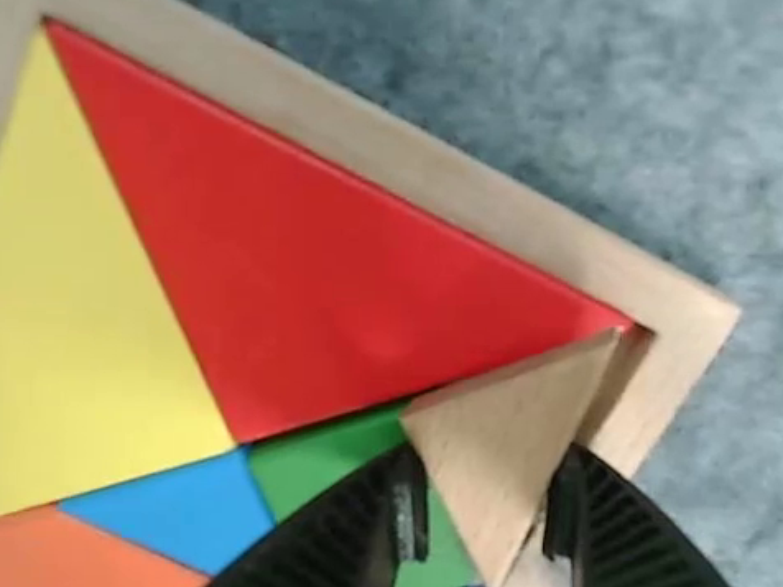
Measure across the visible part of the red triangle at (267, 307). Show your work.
True size ≈ 4.3 cm
Opposite edges: (219, 401), (339, 169)
Size in pixels = √((339 - 219)² + (401 - 169)²) = 261 px
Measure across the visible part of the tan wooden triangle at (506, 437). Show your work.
True size ≈ 2.3 cm
Opposite edges: (422, 396), (558, 462)
Size in pixels = √((558 - 422)² + (462 - 396)²) = 151 px
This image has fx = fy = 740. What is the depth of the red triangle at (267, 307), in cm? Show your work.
Depth = focal length × true size / size in pixels = 740 × 4.3 / 261 = 12.2 cm
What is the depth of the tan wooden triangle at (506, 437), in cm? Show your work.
Depth = focal length × true size / size in pixels = 740 × 2.3 / 151 = 11.3 cm
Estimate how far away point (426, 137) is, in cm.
11.0
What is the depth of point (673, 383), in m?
0.12
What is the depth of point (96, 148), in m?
0.11
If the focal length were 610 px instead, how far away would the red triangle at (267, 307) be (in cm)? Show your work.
Depth = focal length × true size / size in pixels = 610 × 4.3 / 261 = 10.0 cm
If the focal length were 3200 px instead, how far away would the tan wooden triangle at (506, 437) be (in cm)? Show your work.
Depth = focal length × true size / size in pixels = 3200 × 2.3 / 151 = 48.7 cm
